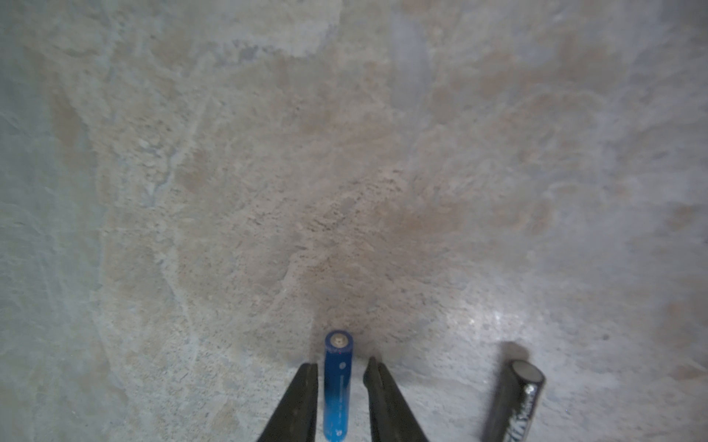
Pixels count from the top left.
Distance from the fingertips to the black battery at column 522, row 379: 2 inches.
